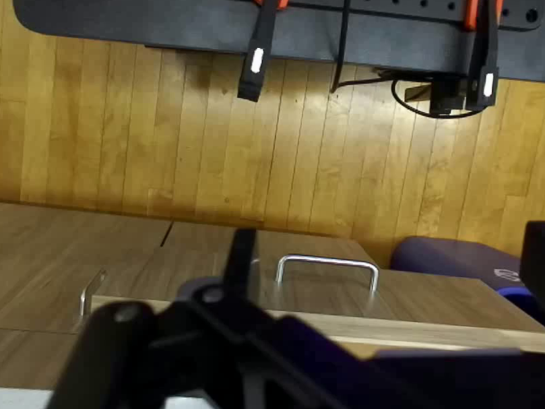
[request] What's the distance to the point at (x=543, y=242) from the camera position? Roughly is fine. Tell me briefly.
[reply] Somewhere near 14 centimeters.
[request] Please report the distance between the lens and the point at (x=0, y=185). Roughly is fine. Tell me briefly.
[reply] Roughly 115 centimeters from the viewpoint.
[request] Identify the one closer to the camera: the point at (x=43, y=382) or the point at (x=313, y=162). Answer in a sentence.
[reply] The point at (x=43, y=382) is closer.
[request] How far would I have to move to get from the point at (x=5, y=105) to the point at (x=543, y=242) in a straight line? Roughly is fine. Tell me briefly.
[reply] Looks like 119 centimeters.
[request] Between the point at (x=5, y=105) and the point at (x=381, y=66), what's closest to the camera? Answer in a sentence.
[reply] That's the point at (x=381, y=66).
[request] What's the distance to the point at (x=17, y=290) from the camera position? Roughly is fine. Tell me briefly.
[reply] Looks like 69 centimeters.
